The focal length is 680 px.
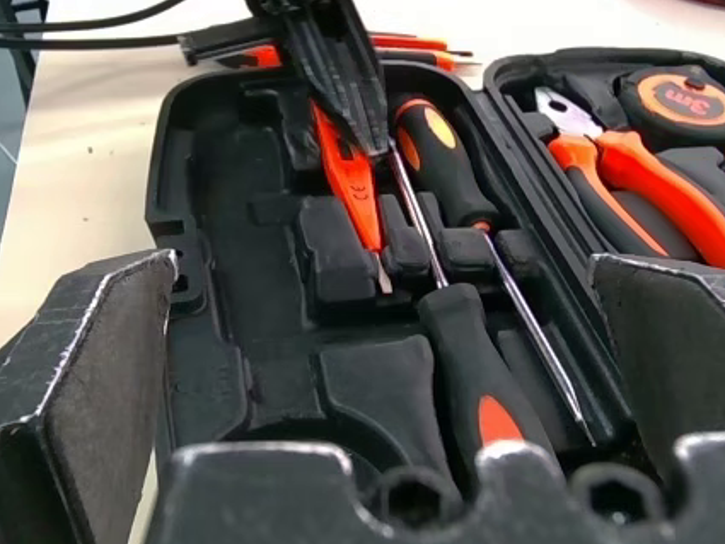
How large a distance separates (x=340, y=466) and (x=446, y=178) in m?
0.220

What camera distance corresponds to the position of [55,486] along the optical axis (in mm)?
60

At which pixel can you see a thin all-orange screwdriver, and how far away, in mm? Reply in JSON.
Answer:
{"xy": [348, 181], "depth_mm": 254}

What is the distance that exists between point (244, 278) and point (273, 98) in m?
0.100

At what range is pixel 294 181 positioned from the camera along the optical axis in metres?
0.271

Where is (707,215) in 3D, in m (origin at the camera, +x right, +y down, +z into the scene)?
(0.128, -0.021, 0.253)

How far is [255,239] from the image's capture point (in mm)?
253

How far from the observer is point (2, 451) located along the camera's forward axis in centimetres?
5.7

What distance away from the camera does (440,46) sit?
0.382m

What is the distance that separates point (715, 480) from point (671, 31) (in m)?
0.484

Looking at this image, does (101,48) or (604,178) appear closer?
(604,178)

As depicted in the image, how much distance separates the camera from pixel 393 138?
0.293 meters

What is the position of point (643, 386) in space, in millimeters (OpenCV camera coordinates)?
(37, 15, 91)

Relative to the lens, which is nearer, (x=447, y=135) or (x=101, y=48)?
(x=447, y=135)

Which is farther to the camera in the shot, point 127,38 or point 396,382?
point 127,38

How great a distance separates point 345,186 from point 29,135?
0.167 meters

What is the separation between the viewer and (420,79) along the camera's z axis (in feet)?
1.040

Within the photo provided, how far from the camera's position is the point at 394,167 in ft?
0.888
